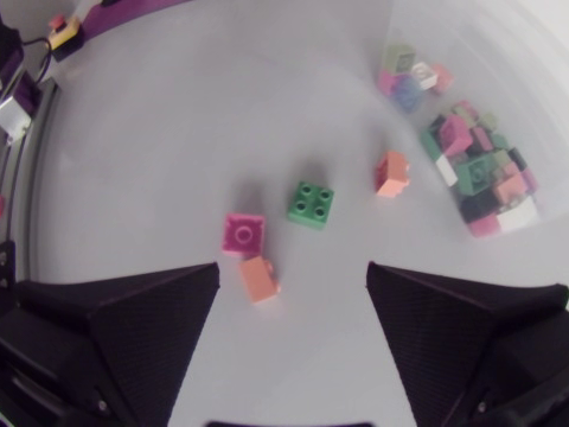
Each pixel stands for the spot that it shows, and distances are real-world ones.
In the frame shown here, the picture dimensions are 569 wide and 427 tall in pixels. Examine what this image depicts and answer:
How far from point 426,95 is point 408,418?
0.315 meters

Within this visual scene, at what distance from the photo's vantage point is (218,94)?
0.955 feet

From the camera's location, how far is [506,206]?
0.180 meters

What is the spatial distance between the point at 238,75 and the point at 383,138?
7.55 inches

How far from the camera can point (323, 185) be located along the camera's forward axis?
252 millimetres

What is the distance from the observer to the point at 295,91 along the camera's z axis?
293 millimetres

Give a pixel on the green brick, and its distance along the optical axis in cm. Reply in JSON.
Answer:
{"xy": [311, 204], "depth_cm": 22.4}

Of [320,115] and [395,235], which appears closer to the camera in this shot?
[395,235]

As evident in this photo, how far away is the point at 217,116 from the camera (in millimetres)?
279

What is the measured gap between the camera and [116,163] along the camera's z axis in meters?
0.257

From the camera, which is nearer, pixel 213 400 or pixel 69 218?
pixel 213 400

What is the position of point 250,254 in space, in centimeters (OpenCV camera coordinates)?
(-2.6, 3.2, 20.7)

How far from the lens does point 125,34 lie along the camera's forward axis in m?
0.354

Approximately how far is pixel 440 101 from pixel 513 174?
101 mm

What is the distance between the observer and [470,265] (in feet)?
0.741

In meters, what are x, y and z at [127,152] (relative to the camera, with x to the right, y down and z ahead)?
(-0.178, -0.066, 0.262)

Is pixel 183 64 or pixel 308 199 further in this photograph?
pixel 183 64

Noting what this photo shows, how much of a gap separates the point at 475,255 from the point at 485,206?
0.185 feet

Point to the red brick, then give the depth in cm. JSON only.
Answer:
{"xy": [245, 234], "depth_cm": 21.6}
